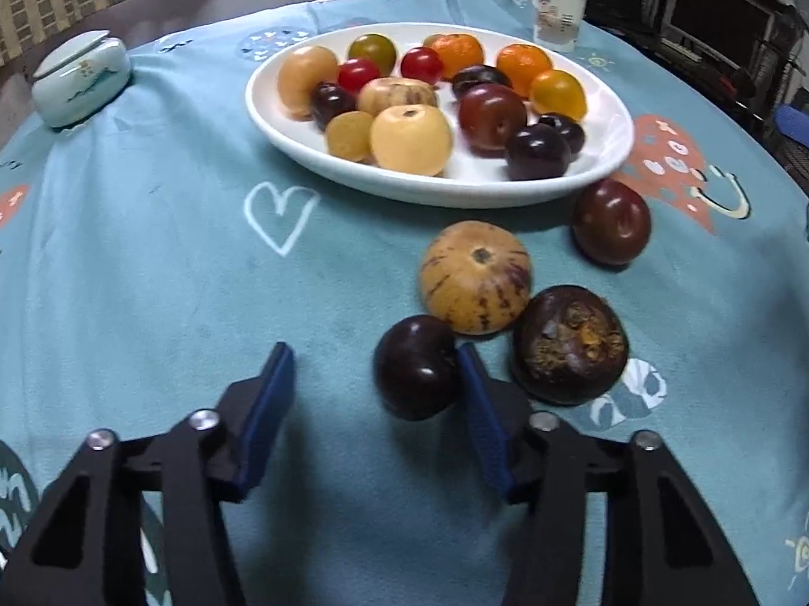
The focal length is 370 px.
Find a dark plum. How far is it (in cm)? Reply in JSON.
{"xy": [417, 367], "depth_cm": 10.6}
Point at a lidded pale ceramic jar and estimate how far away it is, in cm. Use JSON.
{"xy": [80, 78], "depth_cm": 27.3}
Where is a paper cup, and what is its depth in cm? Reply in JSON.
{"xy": [557, 15], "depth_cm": 31.4}
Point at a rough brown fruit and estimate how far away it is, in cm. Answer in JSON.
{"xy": [570, 353], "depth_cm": 10.4}
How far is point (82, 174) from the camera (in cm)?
22.1
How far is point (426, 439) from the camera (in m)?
0.111
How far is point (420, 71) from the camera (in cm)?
24.2
